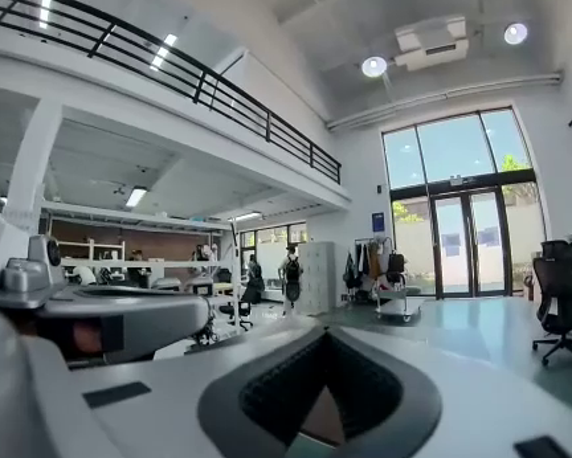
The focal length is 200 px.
closer one? the spot at column 253, row 245 / the spot at column 507, row 260
Options: the spot at column 253, row 245 | the spot at column 507, row 260
Answer: the spot at column 507, row 260
the spot at column 307, row 234 or the spot at column 167, row 187 nearer to camera
Options: the spot at column 307, row 234 | the spot at column 167, row 187
Answer: the spot at column 167, row 187
How much distance separates the camera from the spot at column 295, row 70?
Options: 17.63 m | 6.59 m | 4.03 m | 10.78 m
Answer: 4.03 m
What depth does the camera see the spot at column 430, row 268 at?
Options: 3.89 m | 9.24 m | 2.53 m | 6.00 m
Answer: 3.89 m
how far away is the spot at column 436, row 127 from the camera in this shot
Options: 1.81 m | 3.94 m | 0.83 m
Answer: 3.94 m
How far is the spot at column 436, row 127 located from the spot at column 295, row 70?
Options: 7.02 m | 22.94 m | 12.69 m | 3.88 m
Answer: 3.88 m
Please compute the straight-line distance between the spot at column 430, row 268 and the spot at column 307, row 234.
Options: 2.32 m | 3.45 m | 1.55 m
Answer: 3.45 m
